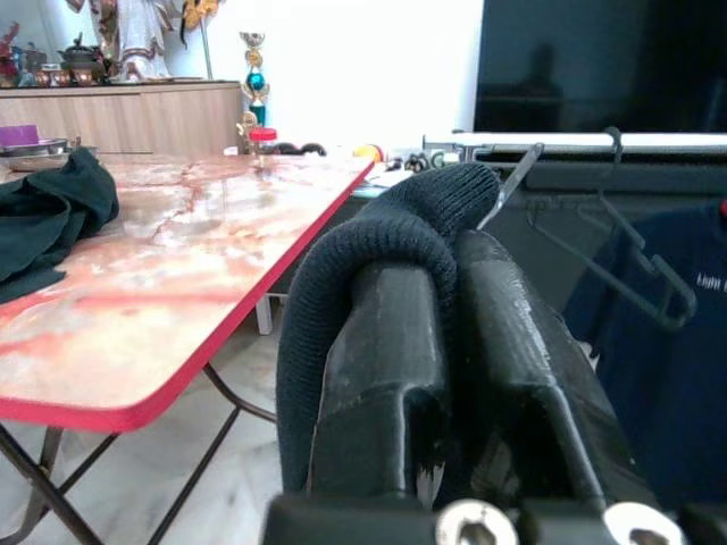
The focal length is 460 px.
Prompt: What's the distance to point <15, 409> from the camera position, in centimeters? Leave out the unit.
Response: 23.2

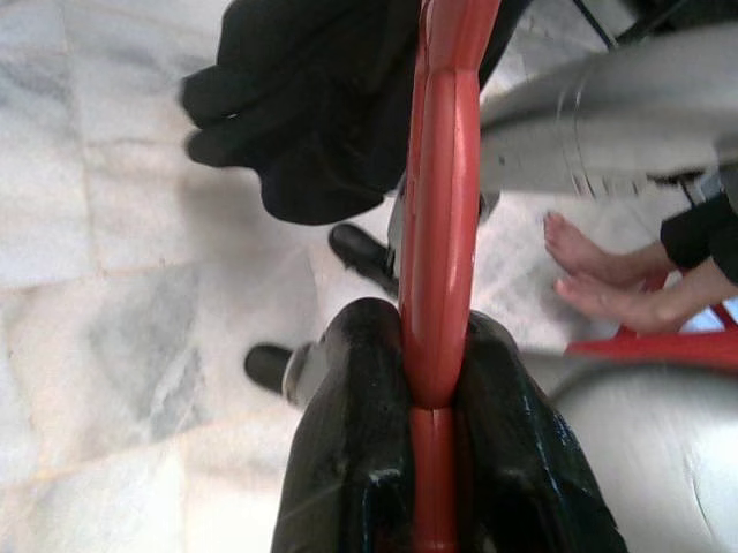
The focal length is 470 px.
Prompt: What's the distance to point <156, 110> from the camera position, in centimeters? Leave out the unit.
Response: 75.7

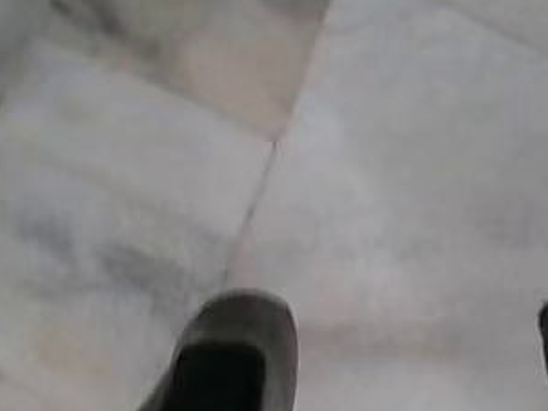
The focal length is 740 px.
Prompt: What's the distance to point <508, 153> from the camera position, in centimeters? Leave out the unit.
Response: 73.8

